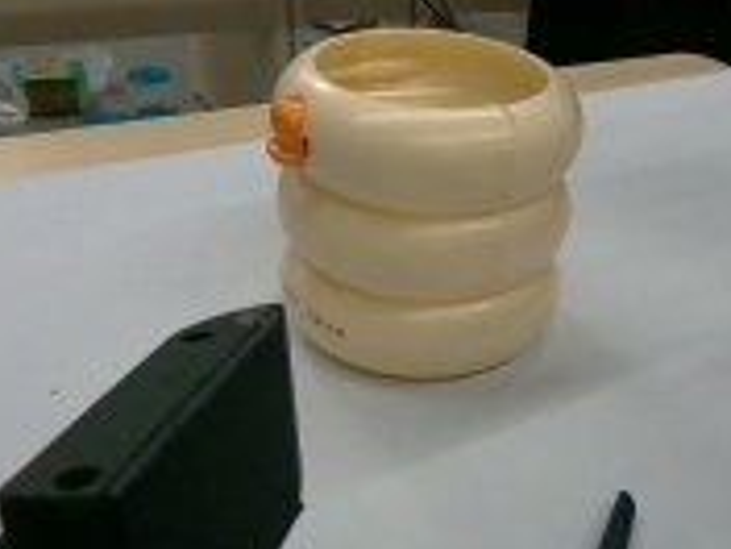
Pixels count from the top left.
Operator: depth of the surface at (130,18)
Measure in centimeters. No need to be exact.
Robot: About 165 cm from the camera.
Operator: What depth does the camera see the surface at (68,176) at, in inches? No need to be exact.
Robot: The camera is 18 in from the surface at (68,176).
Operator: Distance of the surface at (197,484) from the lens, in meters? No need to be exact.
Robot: I'd estimate 0.08 m.
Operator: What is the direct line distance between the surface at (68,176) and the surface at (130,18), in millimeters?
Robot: Just about 1284 mm.
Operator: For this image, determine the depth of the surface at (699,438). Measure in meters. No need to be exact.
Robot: 0.29 m from the camera.
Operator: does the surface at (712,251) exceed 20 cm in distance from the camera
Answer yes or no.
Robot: yes
